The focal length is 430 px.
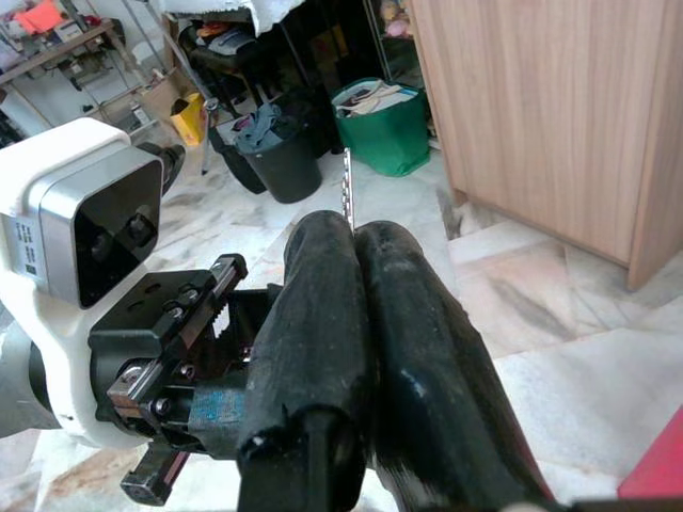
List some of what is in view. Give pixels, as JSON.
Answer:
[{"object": "thin serrated key blade", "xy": [348, 188]}]

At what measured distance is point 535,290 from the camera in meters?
1.056

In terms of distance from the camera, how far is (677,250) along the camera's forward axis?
0.969 meters

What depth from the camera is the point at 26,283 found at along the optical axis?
127 mm

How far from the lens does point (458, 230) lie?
129.8cm

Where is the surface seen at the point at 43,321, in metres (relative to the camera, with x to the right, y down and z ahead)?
(-0.093, 0.023, 0.133)

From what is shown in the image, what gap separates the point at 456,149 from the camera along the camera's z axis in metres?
1.189

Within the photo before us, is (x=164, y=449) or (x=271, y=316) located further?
(x=164, y=449)

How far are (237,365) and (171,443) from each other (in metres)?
0.045

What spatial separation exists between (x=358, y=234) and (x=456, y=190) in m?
1.299

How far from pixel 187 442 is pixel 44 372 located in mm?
64

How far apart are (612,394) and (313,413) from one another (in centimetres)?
97.6

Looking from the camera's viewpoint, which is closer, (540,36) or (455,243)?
(540,36)

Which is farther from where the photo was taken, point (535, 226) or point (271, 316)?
point (535, 226)

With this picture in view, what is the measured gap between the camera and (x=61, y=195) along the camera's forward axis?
4.51 inches

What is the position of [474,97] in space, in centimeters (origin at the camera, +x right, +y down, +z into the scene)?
(30.9, -35.4, 99.7)

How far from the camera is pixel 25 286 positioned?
12.8cm

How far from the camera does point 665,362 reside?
84.6 cm
